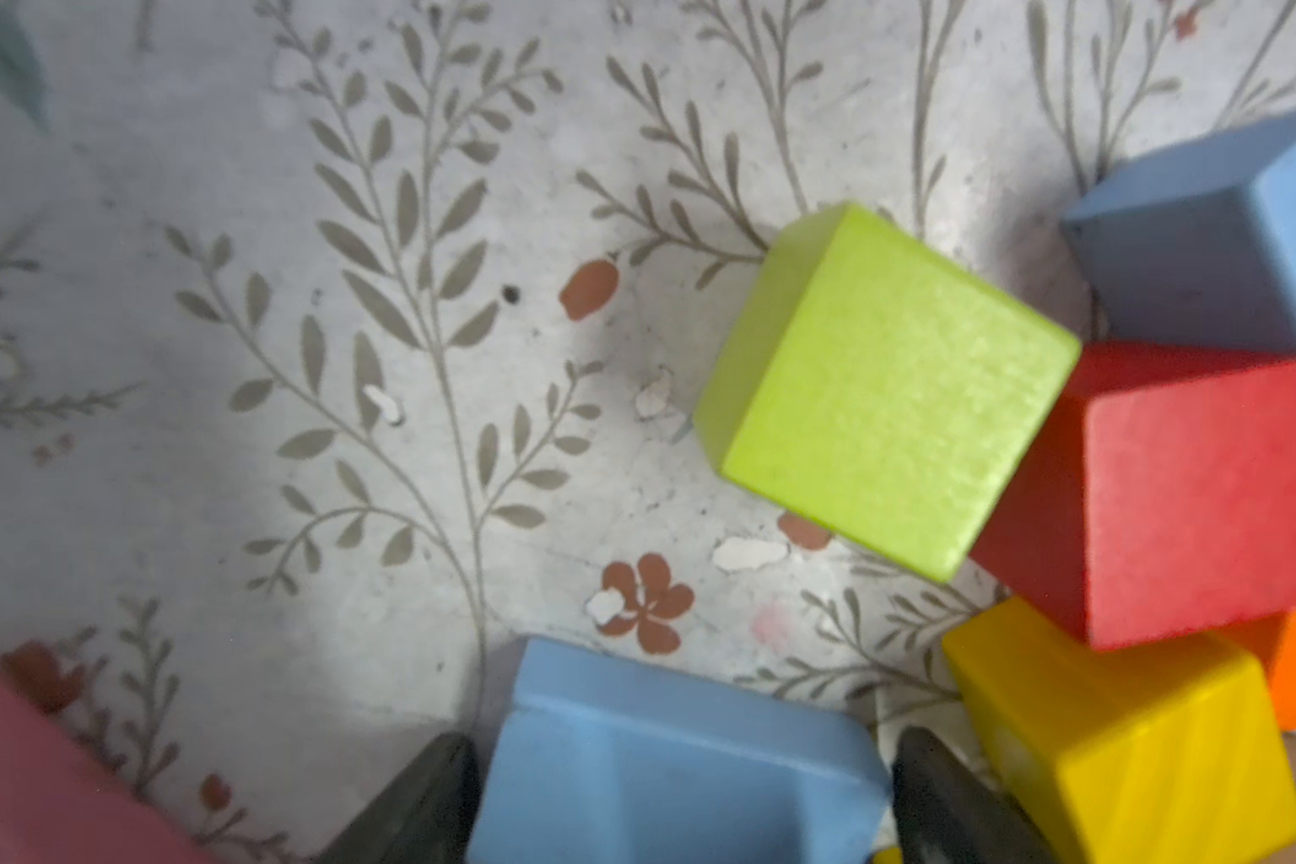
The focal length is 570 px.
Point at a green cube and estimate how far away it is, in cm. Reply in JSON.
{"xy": [887, 381], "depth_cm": 6.0}
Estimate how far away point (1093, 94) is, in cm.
7.7
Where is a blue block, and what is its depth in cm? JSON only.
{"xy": [678, 789], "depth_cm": 8.3}
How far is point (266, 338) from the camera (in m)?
0.076
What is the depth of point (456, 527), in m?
0.083
